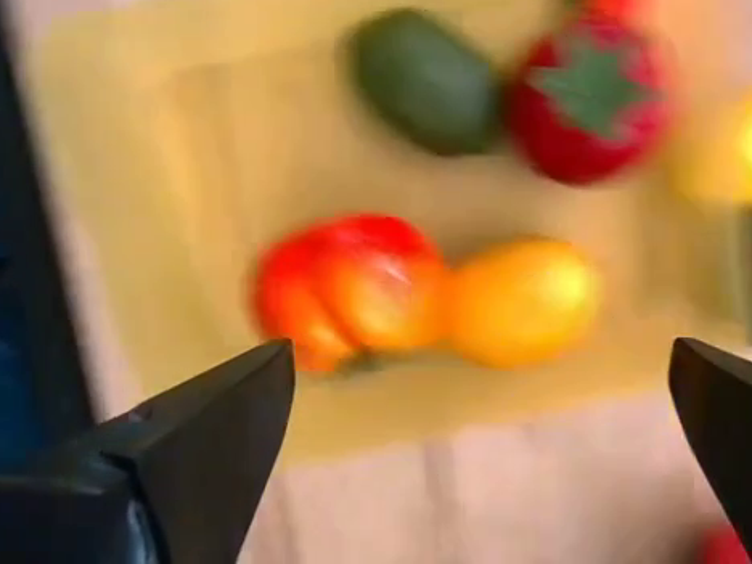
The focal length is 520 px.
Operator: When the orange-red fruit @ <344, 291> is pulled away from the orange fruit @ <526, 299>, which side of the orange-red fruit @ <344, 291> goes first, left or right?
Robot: left
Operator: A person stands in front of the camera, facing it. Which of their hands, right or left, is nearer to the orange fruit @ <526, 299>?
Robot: left
